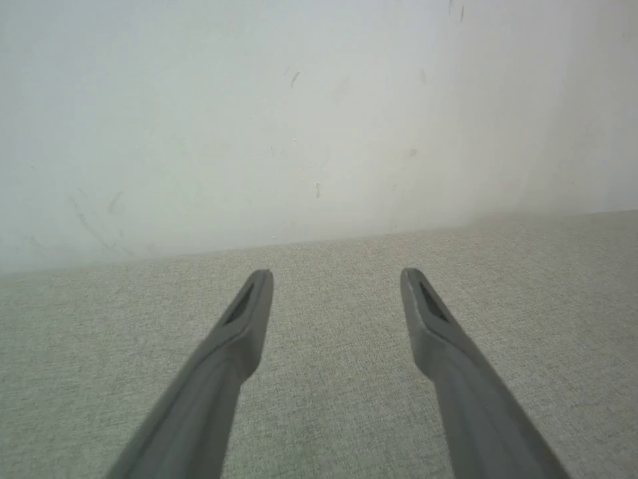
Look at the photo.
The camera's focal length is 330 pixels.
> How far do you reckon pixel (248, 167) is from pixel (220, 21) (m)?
About 0.147 meters, straight-line.
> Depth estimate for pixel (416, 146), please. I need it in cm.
The depth is 41.6 centimeters.
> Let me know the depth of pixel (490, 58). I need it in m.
It's 0.365 meters away.
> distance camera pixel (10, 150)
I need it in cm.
33.3 centimeters.
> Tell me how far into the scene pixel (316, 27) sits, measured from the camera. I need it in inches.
12.5 inches, roughly.
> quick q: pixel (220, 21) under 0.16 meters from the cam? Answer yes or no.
no
